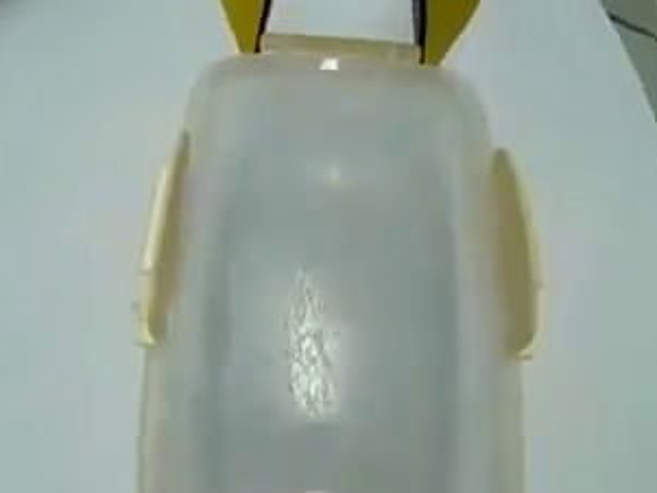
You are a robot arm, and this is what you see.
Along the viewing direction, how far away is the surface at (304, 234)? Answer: approximately 177 millimeters
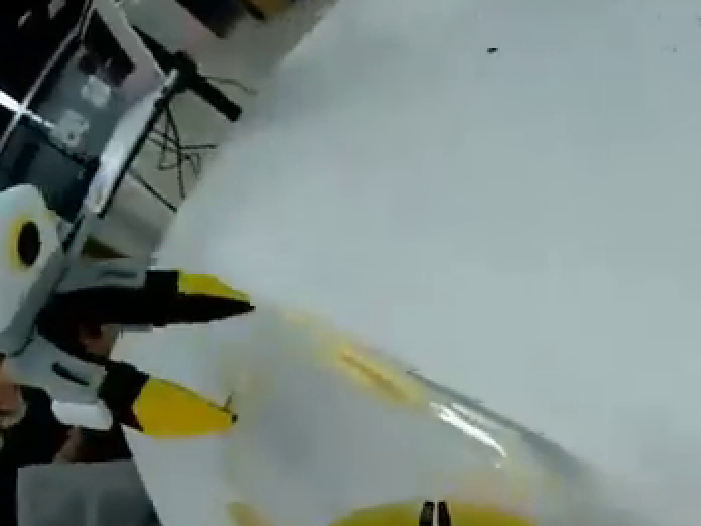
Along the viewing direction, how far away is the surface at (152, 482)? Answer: approximately 412 millimeters
